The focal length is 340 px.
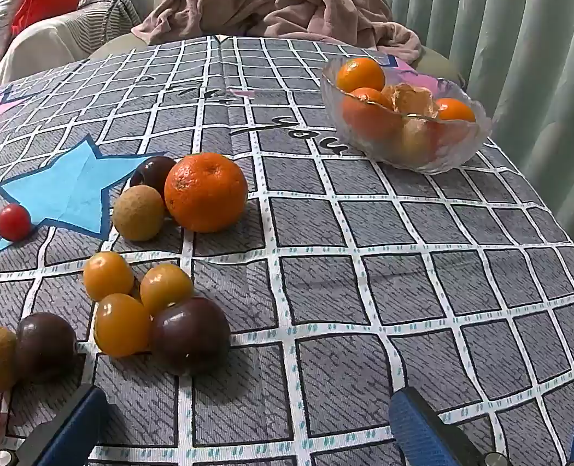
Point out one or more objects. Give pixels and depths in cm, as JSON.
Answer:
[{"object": "counter", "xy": [353, 301], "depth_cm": 13.9}, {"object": "dark plum-like fruit", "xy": [190, 335], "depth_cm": 10.2}, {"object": "brown round fruit", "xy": [138, 213], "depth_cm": 14.2}]

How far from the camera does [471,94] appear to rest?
2.442 feet

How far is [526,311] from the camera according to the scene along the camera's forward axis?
0.479 ft

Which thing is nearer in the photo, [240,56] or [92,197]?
[92,197]

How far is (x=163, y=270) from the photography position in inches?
4.66

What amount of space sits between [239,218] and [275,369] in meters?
0.080

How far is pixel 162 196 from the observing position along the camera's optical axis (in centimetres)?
15.6

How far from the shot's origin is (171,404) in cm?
9.9

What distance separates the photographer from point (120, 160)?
0.667 feet

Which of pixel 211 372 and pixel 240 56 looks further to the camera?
pixel 240 56

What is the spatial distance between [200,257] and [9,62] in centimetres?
93.6

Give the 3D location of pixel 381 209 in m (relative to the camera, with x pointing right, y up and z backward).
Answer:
(0.054, 0.014, -0.186)

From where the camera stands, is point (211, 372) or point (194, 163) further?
point (194, 163)

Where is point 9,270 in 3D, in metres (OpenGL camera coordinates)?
(-0.144, -0.013, -0.132)

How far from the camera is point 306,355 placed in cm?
11.8

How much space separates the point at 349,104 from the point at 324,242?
95 mm

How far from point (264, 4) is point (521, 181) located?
2.501ft

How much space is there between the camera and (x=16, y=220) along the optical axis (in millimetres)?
141
